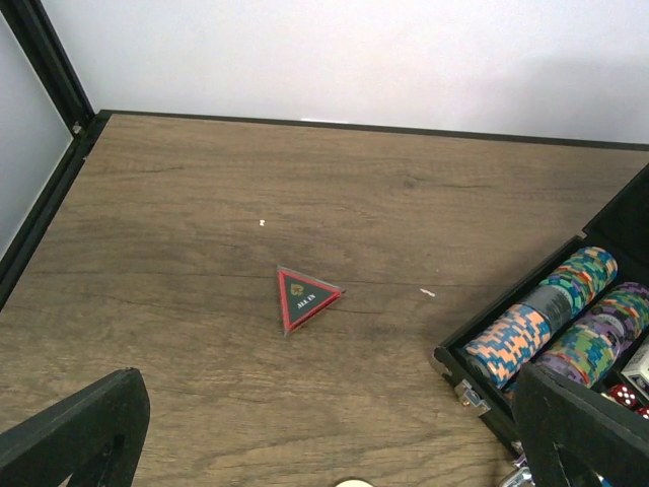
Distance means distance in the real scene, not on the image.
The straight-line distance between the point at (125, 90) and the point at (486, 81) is 46 centimeters.
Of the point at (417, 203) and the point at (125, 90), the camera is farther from the point at (125, 90).
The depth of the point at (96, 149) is 47 centimeters.
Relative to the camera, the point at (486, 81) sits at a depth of 49 centimeters.
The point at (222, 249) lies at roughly 40 centimeters from the camera.
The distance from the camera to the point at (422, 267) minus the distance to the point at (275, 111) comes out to -13 centimeters.
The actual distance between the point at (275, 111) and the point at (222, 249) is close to 23 centimeters.
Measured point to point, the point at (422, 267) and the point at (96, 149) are 40 centimeters apart.
